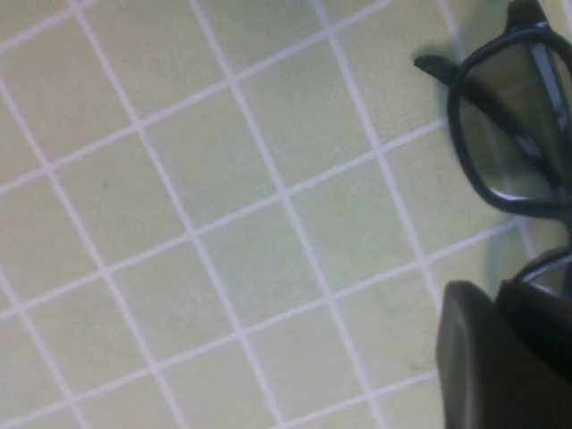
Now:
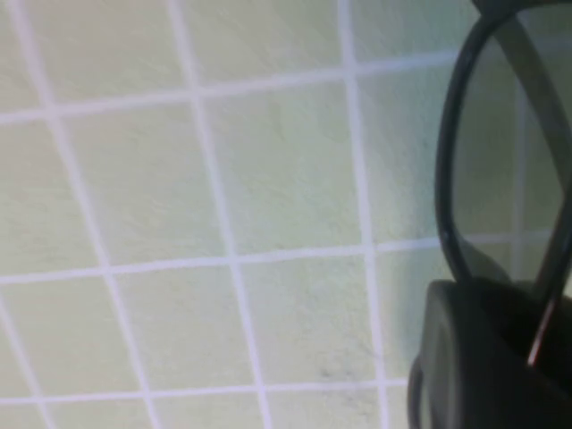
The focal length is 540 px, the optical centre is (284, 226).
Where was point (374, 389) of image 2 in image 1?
hidden
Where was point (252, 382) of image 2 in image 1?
[362, 393]
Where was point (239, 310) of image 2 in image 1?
[341, 335]
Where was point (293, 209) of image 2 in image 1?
[362, 248]
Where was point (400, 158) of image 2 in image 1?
[426, 193]
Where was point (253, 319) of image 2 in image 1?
[353, 339]
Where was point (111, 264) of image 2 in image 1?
[242, 326]
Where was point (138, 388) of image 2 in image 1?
[276, 423]
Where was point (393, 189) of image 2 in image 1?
[427, 215]
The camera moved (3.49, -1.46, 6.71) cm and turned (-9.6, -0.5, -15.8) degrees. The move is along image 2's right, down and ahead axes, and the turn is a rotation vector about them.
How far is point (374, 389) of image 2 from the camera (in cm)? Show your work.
In image 1: hidden, so can't triangulate
Depth by eye ≈ 19.1 cm
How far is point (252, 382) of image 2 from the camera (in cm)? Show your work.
In image 1: (362, 393)
Lens distortion: small
Corrected for the turn = (362, 393) rotated by (9.6, 0.5, 15.8) degrees = (329, 314)
Disparity in x = 329 − 252 = 77 px
Pixels from centre = 329 − 284 = 45 px
Depth = (focal length × move right − pixels from centre × move ahead) / disparity = (540 × 3.49 − 45 × 6.71) / 77 = (1884.6 − 301.95) / 77 = 1582.65 / 77 = 20.6 cm
